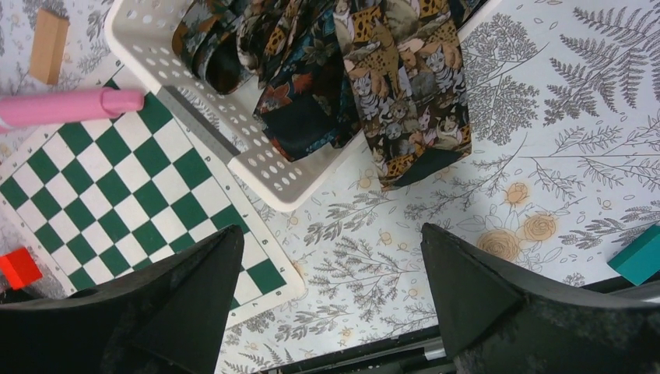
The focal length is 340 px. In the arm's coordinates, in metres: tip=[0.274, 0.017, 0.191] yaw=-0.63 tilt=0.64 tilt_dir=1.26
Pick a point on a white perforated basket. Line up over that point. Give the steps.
White perforated basket: at (143, 21)
Spot straight below the gripper: (377, 159)
Offset right in the image ≈ -0.192 m
Offset up in the image ≈ 0.120 m
Image right, in the arm's axes = (cos(yaw), sin(yaw)) = (cos(-0.63), sin(-0.63)) = (0.808, -0.589)
Image up, in the arm's axes = (-sin(yaw), cos(yaw)) = (0.589, 0.808)
Move = offset right · image right + offset up · image up = -0.192 · (0.808, -0.589) + 0.120 · (0.589, 0.808) = (-0.084, 0.210) m
Target = tip + move = (0.274, 0.017) + (-0.084, 0.210) = (0.190, 0.227) m
Distance to move = √((-0.084)² + 0.210²) = 0.226 m
Already lined up (within 0.02 m)? 0.226 ≥ 0.02, so no
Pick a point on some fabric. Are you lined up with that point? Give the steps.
Fabric: at (397, 34)
Spot straight below the gripper: (377, 159)
Offset right in the image ≈ 0.020 m
Offset up in the image ≈ 0.095 m
Image right, in the arm's axes = (cos(yaw), sin(yaw)) = (cos(-0.63), sin(-0.63)) = (0.808, -0.589)
Image up, in the arm's axes = (-sin(yaw), cos(yaw)) = (0.589, 0.808)
Move = offset right · image right + offset up · image up = 0.020 · (0.808, -0.589) + 0.095 · (0.589, 0.808) = (0.072, 0.065) m
Target = tip + move = (0.274, 0.017) + (0.072, 0.065) = (0.346, 0.082) m
Distance to move = √(0.072² + 0.065²) = 0.097 m
Lined up (within 0.02 m)? 0.097 ≥ 0.02, so no
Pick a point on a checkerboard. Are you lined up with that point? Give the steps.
Checkerboard: at (115, 196)
Spot straight below the gripper: (377, 159)
Offset right in the image ≈ -0.318 m
Offset up in the image ≈ -0.058 m
Image right, in the arm's axes = (cos(yaw), sin(yaw)) = (cos(-0.63), sin(-0.63)) = (0.808, -0.589)
Image up, in the arm's axes = (-sin(yaw), cos(yaw)) = (0.589, 0.808)
Move = offset right · image right + offset up · image up = -0.318 · (0.808, -0.589) + (-0.058) · (0.589, 0.808) = (-0.291, 0.140) m
Target = tip + move = (0.274, 0.017) + (-0.291, 0.140) = (-0.017, 0.157) m
Distance to move = √((-0.291)² + 0.140²) = 0.323 m
Lined up (within 0.02 m)? 0.323 ≥ 0.02, so no
